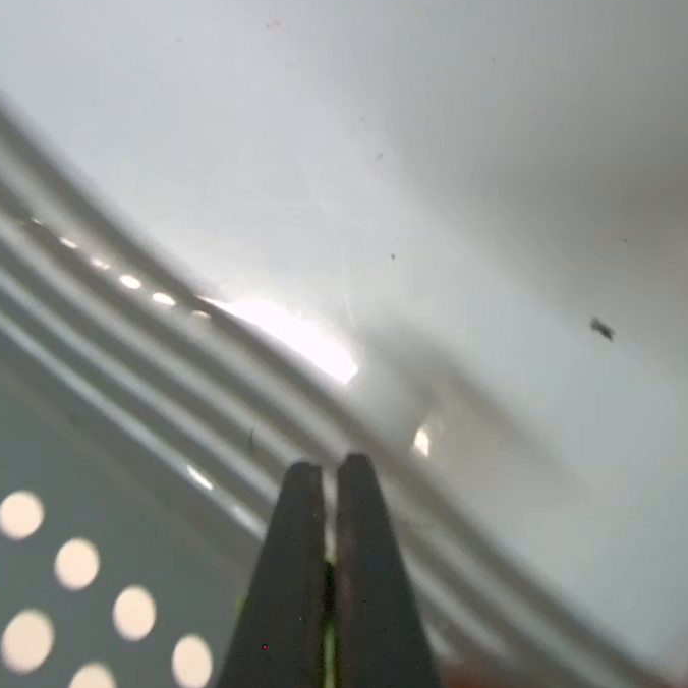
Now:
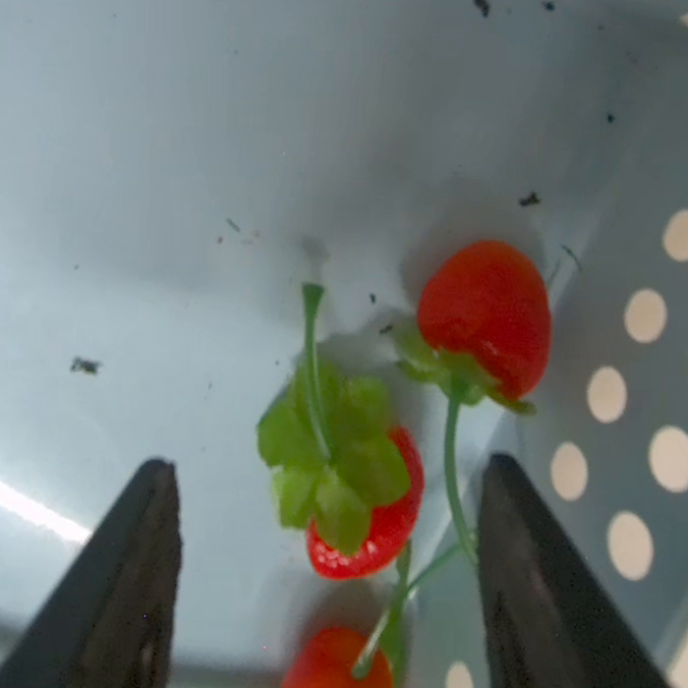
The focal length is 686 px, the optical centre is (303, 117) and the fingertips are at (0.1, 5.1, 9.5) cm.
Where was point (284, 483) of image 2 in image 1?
out of view
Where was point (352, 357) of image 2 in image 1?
out of view
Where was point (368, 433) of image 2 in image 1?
out of view
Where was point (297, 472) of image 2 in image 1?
out of view
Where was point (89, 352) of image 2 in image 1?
[601, 316]
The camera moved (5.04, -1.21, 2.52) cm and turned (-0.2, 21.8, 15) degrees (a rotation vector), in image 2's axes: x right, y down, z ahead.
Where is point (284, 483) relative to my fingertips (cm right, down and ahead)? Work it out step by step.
In image 1: out of view, so can't triangulate
Estimated depth ≈ 12.5 cm
Right of the camera ≈ -0.4 cm
Down from the camera ≈ 6.2 cm
From the fingertips = (right, down, depth) - fingertips = (-0.4, 6.2, 12.5) - (0.1, 5.1, 9.5) = (-0.5, 1.1, 3.0) cm
If I closed now, would that point be between the fingertips? no
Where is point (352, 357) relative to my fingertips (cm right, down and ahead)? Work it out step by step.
In image 1: out of view, so can't triangulate
Estimated depth ≈ 13.2 cm
Right of the camera ≈ 0.9 cm
Down from the camera ≈ 4.3 cm
From the fingertips = (right, down, depth) - fingertips = (0.9, 4.3, 13.2) - (0.1, 5.1, 9.5) = (0.8, -0.8, 3.7) cm
If I closed now, would that point be between the fingertips? no
